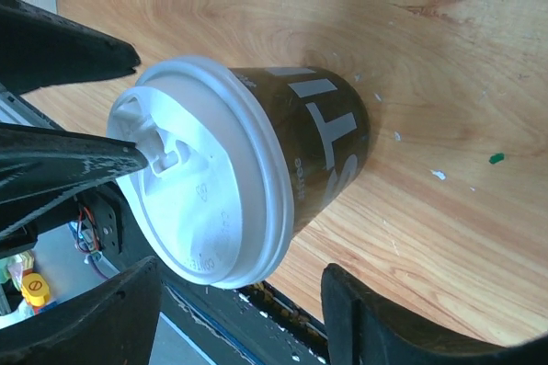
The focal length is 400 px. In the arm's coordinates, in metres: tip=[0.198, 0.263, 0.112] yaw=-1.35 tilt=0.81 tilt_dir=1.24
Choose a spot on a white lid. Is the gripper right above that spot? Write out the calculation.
White lid: pixel (210, 195)
Going straight down, the gripper lands at: (240, 266)
Offset right in the picture ≈ -0.004 m
Offset up in the picture ≈ 0.031 m
Picture right, in the arm's axes = (cos(yaw), sin(yaw)) = (cos(-1.35), sin(-1.35)) = (0.219, -0.976)
Picture up, in the arm's axes = (-sin(yaw), cos(yaw)) = (0.976, 0.219)
Move = offset right × picture right + offset up × picture up = -0.004 × (0.219, -0.976) + 0.031 × (0.976, 0.219) = (0.029, 0.011) m
New position = tip + move = (0.198, 0.263) + (0.029, 0.011) = (0.227, 0.274) m
Distance to move = √(0.029² + 0.011²) = 0.031 m
Lined up (within 0.02 m)? 0.031 ≥ 0.02, so no
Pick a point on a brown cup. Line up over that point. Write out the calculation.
Brown cup: pixel (310, 101)
Going straight down, the gripper lands at: (240, 266)
Offset right in the picture ≈ -0.001 m
Offset up in the picture ≈ 0.054 m
Picture right, in the arm's axes = (cos(yaw), sin(yaw)) = (cos(-1.35), sin(-1.35)) = (0.219, -0.976)
Picture up, in the arm's axes = (-sin(yaw), cos(yaw)) = (0.976, 0.219)
Move = offset right × picture right + offset up × picture up = -0.001 × (0.219, -0.976) + 0.054 × (0.976, 0.219) = (0.052, 0.013) m
New position = tip + move = (0.198, 0.263) + (0.052, 0.013) = (0.250, 0.276) m
Distance to move = √(0.052² + 0.013²) = 0.054 m
Lined up before the move (within 0.02 m)? 0.054 ≥ 0.02, so no
